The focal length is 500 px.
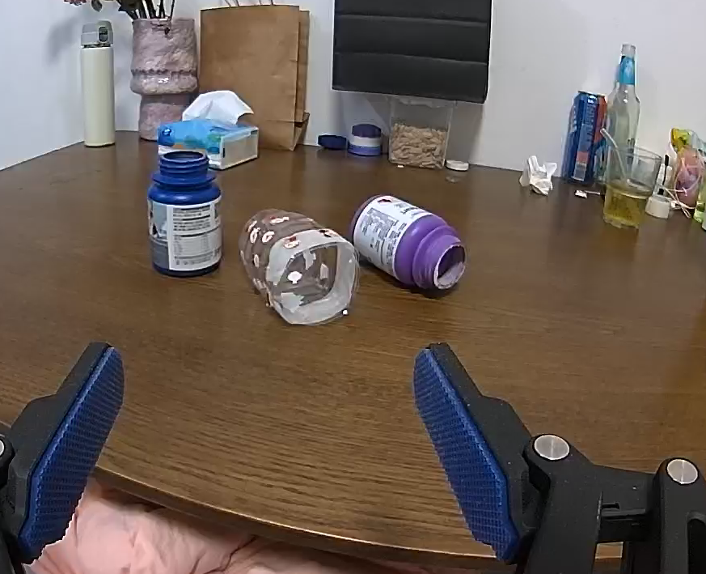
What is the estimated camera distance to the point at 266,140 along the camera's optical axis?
858 millimetres

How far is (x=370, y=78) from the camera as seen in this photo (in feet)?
2.440

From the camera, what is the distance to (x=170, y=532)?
10.51 inches

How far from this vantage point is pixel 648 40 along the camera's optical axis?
72.8 cm

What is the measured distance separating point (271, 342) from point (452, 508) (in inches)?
6.71

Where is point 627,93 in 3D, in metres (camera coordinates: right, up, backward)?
(0.509, 0.318, -0.749)

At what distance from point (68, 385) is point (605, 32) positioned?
3.166 feet

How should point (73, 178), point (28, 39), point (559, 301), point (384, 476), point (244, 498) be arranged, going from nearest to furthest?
1. point (244, 498)
2. point (384, 476)
3. point (559, 301)
4. point (73, 178)
5. point (28, 39)

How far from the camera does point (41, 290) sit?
1.158 feet

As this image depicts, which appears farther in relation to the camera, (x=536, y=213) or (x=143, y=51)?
(x=143, y=51)

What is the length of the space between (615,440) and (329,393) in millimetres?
184

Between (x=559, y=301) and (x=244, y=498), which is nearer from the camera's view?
(x=244, y=498)

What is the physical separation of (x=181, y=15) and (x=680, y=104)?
1.015 meters

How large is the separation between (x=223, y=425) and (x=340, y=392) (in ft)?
0.242

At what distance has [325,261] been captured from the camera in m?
0.347

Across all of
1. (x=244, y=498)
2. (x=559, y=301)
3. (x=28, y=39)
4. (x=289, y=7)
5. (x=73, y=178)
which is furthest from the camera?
(x=28, y=39)

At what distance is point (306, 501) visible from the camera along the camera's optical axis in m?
0.223

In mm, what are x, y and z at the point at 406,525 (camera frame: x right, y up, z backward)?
(29, -112, -215)

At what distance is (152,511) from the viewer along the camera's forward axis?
0.272m

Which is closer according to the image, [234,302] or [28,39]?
[234,302]

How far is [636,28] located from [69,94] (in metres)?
1.227

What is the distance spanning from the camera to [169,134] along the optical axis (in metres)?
0.712

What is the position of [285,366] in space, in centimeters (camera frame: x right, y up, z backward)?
(-4.2, -5.2, -31.7)
